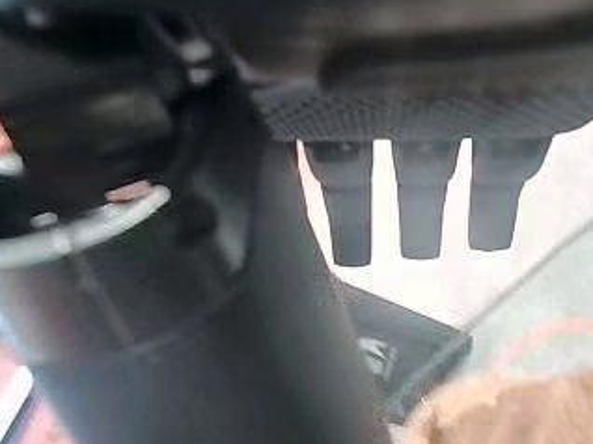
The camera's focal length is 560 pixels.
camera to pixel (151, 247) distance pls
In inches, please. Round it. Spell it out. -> Two inches.
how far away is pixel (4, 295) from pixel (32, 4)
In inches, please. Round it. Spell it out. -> One inch.
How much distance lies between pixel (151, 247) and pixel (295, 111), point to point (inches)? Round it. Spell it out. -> One inch.
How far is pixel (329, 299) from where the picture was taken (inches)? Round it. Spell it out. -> Three inches.
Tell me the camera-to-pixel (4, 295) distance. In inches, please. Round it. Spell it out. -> Two inches.
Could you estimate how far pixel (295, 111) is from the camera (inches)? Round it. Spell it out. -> Three inches.
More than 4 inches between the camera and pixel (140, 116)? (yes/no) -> No.
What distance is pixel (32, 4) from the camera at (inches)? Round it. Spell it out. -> Two inches.
